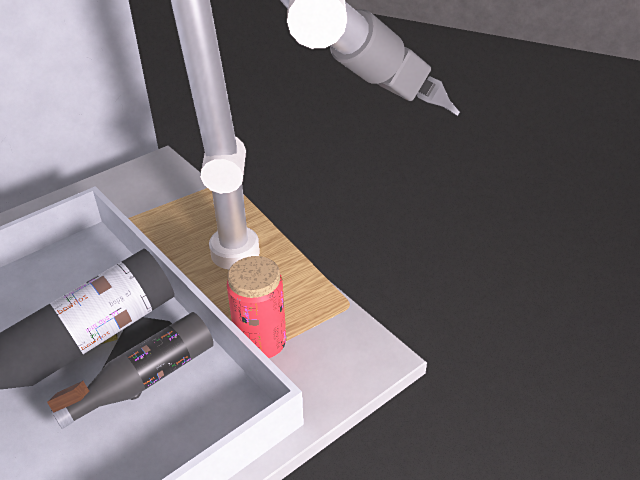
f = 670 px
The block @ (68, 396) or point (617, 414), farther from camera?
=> point (617, 414)
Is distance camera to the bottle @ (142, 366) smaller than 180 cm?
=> yes
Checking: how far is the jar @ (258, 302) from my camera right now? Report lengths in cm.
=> approx. 92.2 cm
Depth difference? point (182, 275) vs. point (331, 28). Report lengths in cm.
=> approx. 30.3 cm
